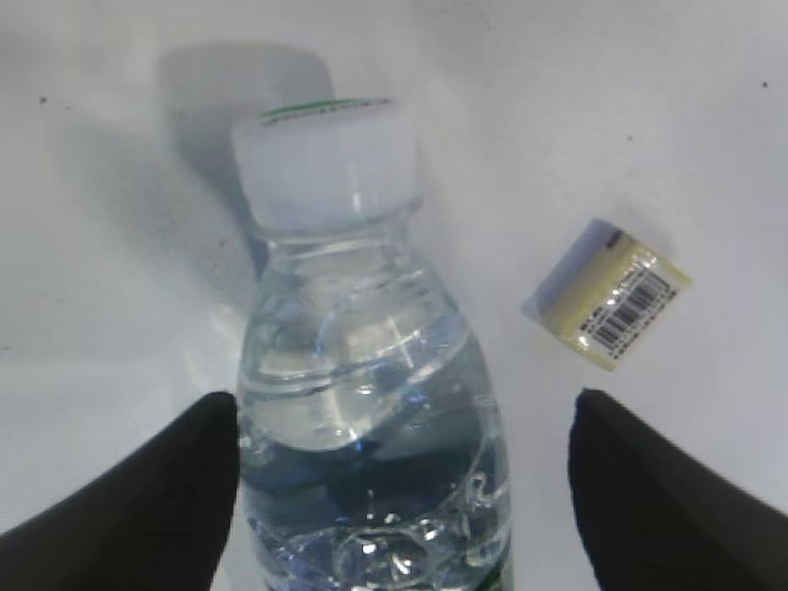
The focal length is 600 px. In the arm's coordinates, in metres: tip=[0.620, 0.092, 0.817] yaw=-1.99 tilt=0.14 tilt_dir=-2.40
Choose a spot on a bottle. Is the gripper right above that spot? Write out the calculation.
Bottle: pixel (376, 479)
Where the gripper would land: (406, 434)
Offset right in the picture ≈ -0.007 m
Offset up in the picture ≈ -0.004 m
Picture right, in the arm's axes = (cos(yaw), sin(yaw)) = (cos(-1.99), sin(-1.99)) = (-0.407, -0.913)
Picture up, in the arm's axes = (-sin(yaw), cos(yaw)) = (0.913, -0.407)
Move = offset right × picture right + offset up × picture up = -0.007 × (-0.407, -0.913) + (-0.004) × (0.913, -0.407) = (-0.001, 0.008) m
Target = tip + move = (0.620, 0.092) + (-0.001, 0.008) = (0.619, 0.100) m
Length of the move = √((-0.001)² + 0.008²) = 0.008 m
Lined up (within 0.02 m)? 0.008 < 0.02, so yes
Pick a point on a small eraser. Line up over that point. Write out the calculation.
Small eraser: pixel (606, 310)
Where the gripper would land: (406, 434)
Offset right in the picture ≈ 0.055 m
Offset up in the picture ≈ 0.007 m
Picture right, in the arm's axes = (cos(yaw), sin(yaw)) = (cos(-1.99), sin(-1.99)) = (-0.407, -0.913)
Picture up, in the arm's axes = (-sin(yaw), cos(yaw)) = (0.913, -0.407)
Move = offset right × picture right + offset up × picture up = 0.055 × (-0.407, -0.913) + 0.007 × (0.913, -0.407) = (-0.016, -0.053) m
Target = tip + move = (0.620, 0.092) + (-0.016, -0.053) = (0.604, 0.039) m
Length of the move = √((-0.016)² + (-0.053)²) = 0.055 m
Lined up already (within 0.02 m)? 0.055 ≥ 0.02, so no
